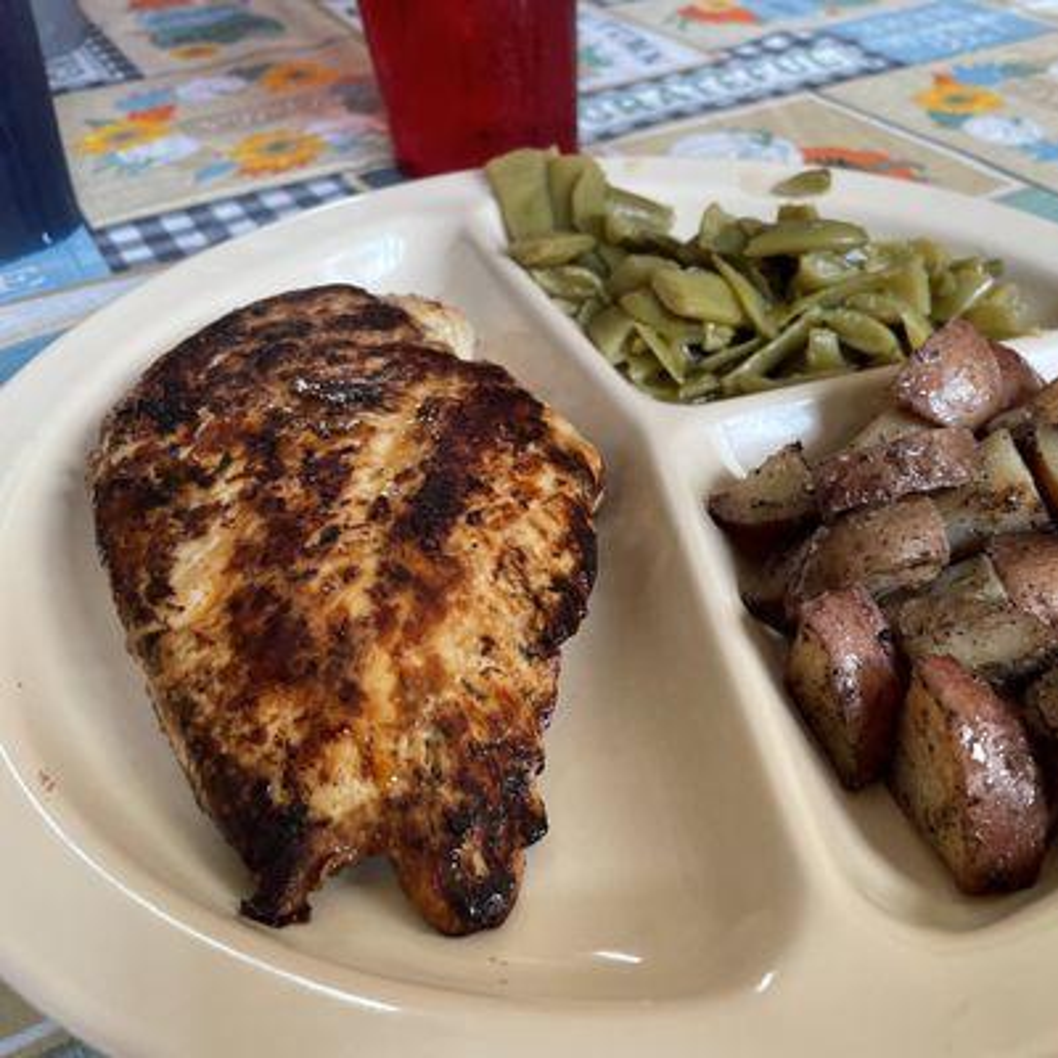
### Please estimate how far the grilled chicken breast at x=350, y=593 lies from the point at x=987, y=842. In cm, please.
13.6 centimeters.

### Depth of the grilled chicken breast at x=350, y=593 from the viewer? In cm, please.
38.2 centimeters.

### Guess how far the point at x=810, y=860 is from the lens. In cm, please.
36.4 centimeters.

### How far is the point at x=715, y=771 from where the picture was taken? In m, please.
0.395 meters.

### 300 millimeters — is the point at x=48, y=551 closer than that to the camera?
No.

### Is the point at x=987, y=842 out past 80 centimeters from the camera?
No.

